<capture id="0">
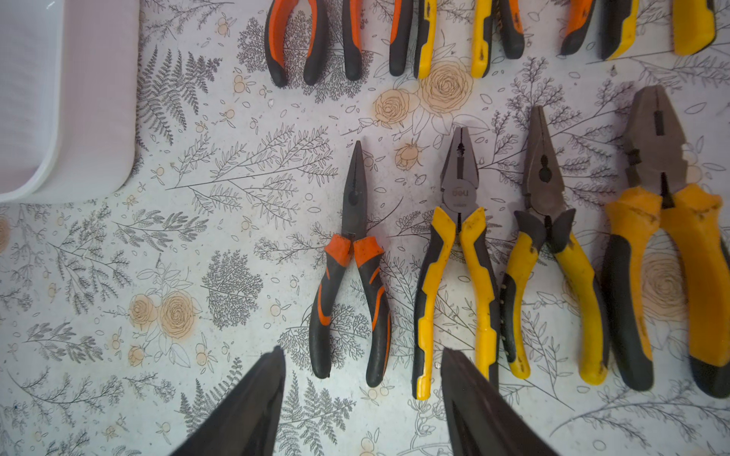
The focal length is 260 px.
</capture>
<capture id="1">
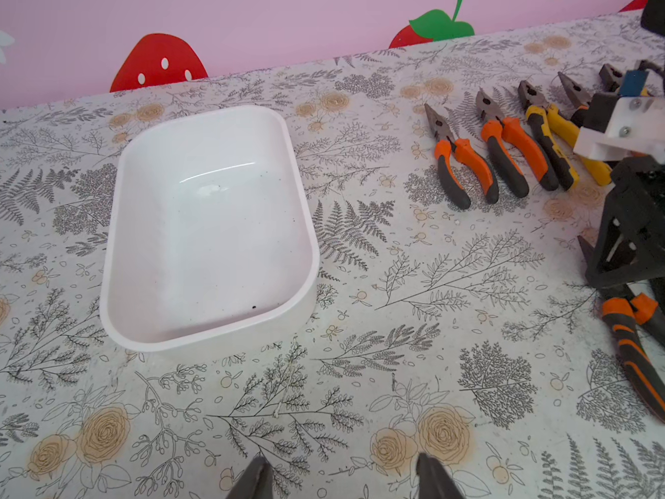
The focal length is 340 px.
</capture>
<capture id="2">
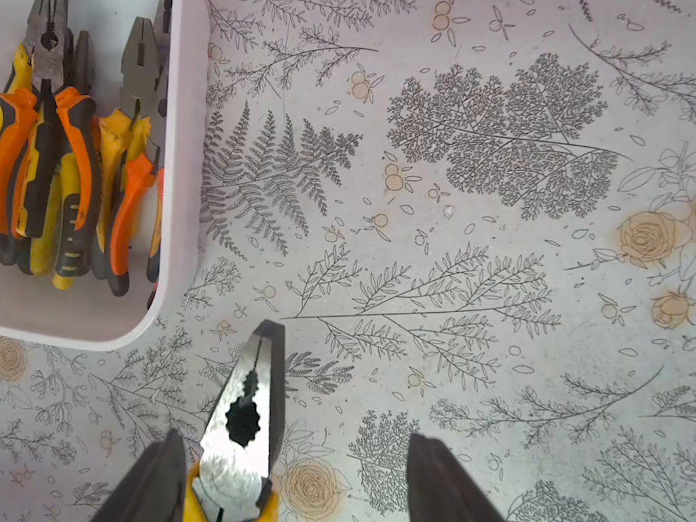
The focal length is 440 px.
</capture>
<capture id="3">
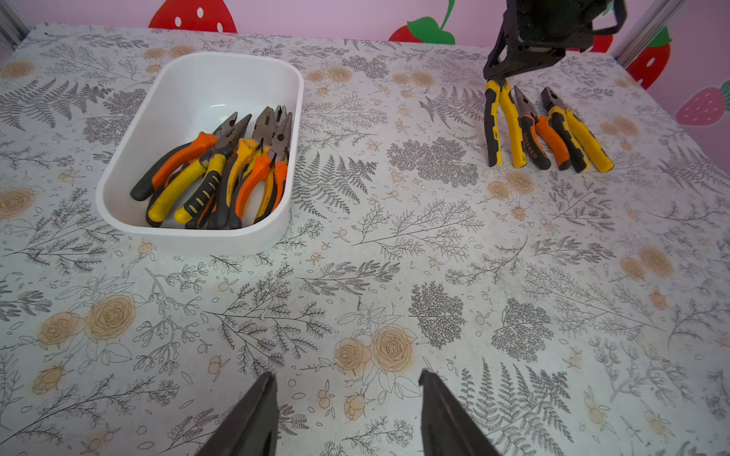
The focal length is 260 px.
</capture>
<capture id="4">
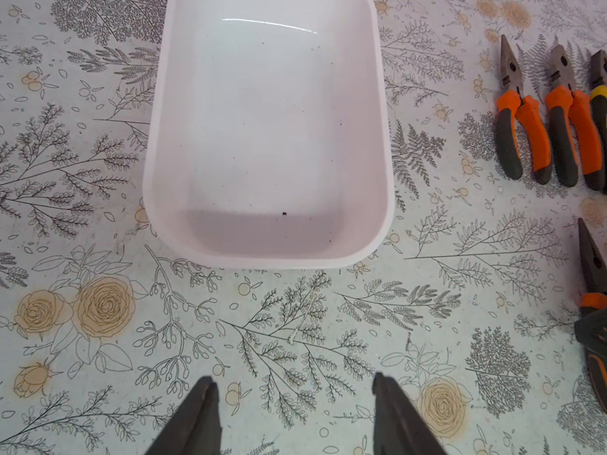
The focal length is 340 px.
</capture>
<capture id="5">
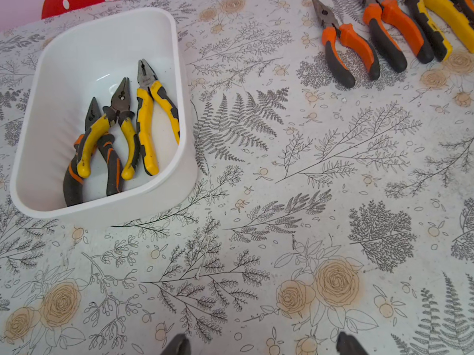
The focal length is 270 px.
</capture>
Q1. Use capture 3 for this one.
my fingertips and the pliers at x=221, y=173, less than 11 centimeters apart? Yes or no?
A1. No.

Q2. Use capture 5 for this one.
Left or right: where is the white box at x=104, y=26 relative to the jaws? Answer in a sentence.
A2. That's left.

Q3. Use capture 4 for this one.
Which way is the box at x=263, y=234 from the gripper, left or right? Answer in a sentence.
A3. Pretty sure it's left.

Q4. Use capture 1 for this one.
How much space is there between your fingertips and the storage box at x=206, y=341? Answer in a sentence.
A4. That's about 16.2 centimeters.

